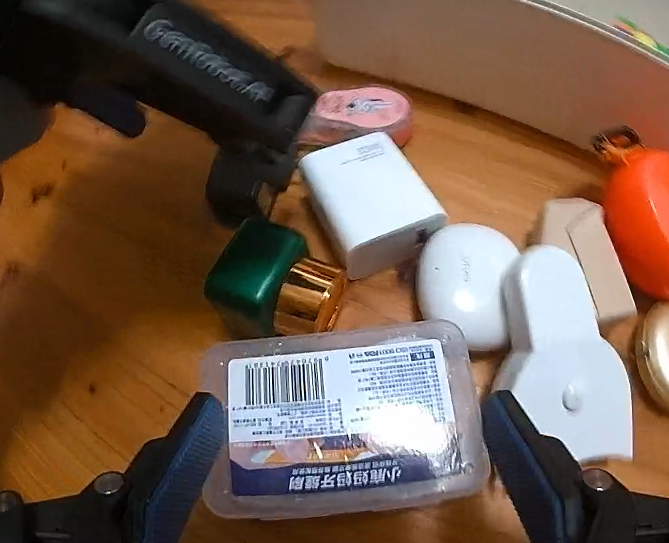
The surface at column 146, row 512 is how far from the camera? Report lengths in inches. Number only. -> 2.6
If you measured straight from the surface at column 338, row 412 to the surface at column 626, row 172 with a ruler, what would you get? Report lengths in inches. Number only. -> 6.1
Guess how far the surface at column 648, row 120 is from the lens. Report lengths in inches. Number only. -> 6.2
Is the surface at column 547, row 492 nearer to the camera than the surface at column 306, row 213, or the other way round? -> surface at column 547, row 492
